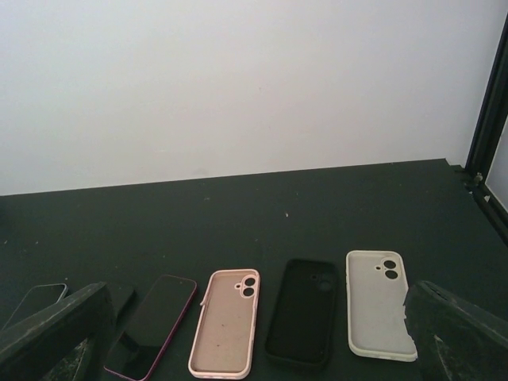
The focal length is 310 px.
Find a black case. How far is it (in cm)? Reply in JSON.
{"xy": [298, 339], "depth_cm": 37.5}
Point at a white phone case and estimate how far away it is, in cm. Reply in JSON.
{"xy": [378, 335], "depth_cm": 36.0}
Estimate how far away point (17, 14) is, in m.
0.538
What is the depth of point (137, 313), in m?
0.441
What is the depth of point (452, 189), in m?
0.533
